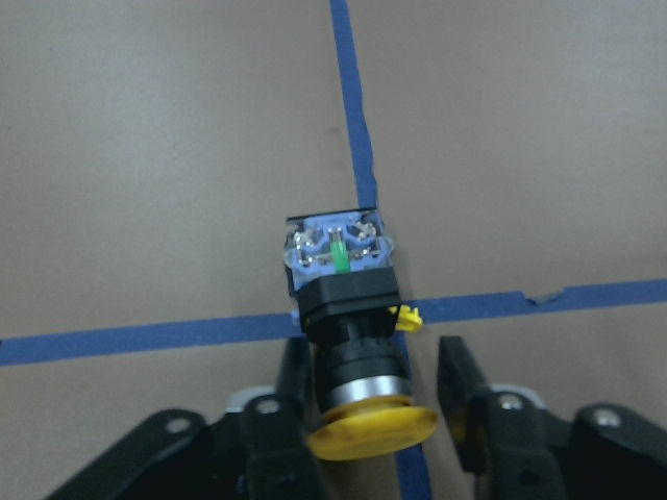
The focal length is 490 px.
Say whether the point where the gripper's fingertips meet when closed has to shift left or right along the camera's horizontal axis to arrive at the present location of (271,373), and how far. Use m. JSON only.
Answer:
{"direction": "left", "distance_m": 0.036}

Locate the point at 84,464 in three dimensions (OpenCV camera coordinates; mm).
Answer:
(-82, 69, 155)

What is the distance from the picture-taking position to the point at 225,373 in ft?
0.560

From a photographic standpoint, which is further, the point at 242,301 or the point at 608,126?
the point at 608,126

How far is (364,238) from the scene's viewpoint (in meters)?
0.169

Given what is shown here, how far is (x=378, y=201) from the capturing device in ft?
0.690

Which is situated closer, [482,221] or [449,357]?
[449,357]

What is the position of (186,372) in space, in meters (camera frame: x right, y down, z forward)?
(-0.055, 0.043, 0.170)

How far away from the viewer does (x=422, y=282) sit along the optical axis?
19.2 centimetres

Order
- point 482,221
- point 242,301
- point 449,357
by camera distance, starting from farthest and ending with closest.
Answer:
point 482,221 → point 242,301 → point 449,357

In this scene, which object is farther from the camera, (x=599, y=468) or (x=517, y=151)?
(x=517, y=151)

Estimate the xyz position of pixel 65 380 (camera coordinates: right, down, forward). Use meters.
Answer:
(-0.095, 0.046, 0.167)

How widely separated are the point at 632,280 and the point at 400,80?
14.1cm

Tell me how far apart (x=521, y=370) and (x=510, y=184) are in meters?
0.084

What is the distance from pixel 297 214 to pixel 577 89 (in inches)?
6.39

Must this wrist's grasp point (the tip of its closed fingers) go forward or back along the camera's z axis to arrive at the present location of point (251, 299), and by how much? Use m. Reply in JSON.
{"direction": "forward", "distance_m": 0.026}

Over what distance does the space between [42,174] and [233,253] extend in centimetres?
9.4

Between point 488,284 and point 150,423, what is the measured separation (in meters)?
0.134

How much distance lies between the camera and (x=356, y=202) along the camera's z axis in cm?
21.0

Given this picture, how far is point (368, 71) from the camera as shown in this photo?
0.251 metres

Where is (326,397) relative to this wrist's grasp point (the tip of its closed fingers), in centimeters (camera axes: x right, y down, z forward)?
(-1.6, 0.5, -1.6)

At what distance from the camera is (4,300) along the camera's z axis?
0.181 meters

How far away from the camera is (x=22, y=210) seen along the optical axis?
0.658 feet

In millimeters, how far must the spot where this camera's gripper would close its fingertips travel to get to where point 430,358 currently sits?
27

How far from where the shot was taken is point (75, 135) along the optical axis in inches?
8.73

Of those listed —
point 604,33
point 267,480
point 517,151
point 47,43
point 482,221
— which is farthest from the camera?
point 604,33
